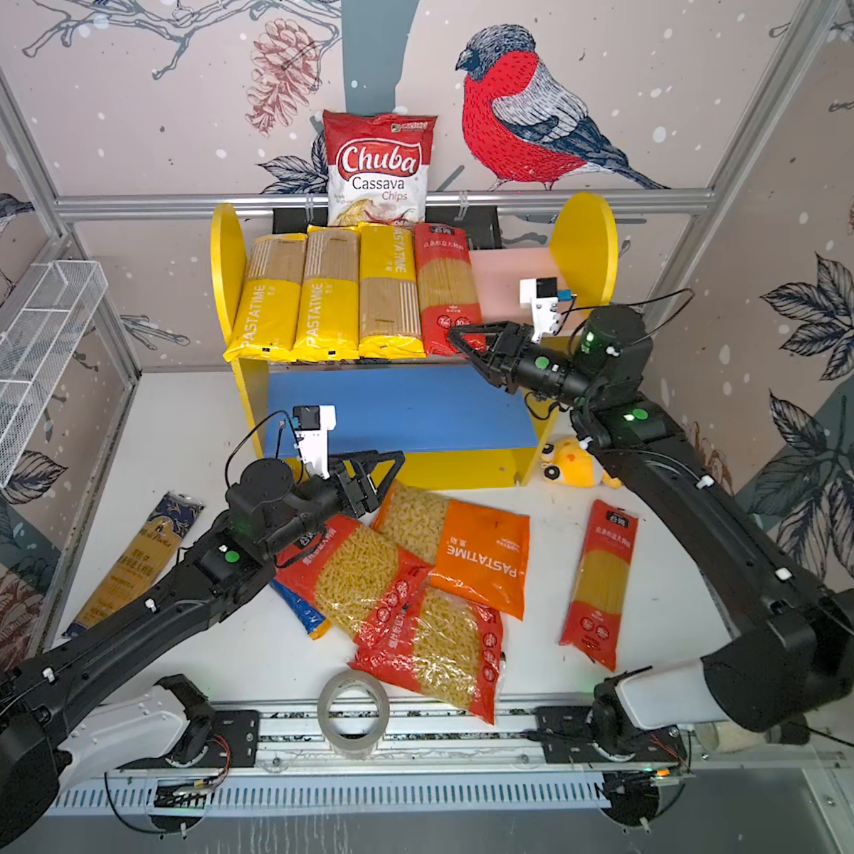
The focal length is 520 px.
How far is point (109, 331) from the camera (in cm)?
115.9
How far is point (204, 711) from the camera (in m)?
0.658
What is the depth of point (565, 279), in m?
0.797
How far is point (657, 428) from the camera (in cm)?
54.5
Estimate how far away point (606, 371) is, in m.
0.554
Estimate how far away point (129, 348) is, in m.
1.231
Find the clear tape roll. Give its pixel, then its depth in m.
(361, 677), 0.764 m
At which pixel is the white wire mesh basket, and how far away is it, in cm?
(45, 331), 86.9 cm
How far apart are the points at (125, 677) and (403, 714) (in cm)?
46.8
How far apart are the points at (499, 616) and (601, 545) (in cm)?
23.5
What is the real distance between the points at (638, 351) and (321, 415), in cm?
35.5
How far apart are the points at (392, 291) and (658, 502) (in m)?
0.425
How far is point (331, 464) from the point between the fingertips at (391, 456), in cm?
9.5
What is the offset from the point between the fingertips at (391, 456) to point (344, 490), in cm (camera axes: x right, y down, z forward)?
-6.1, 3.3, -8.5
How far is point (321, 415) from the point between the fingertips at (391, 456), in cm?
11.9
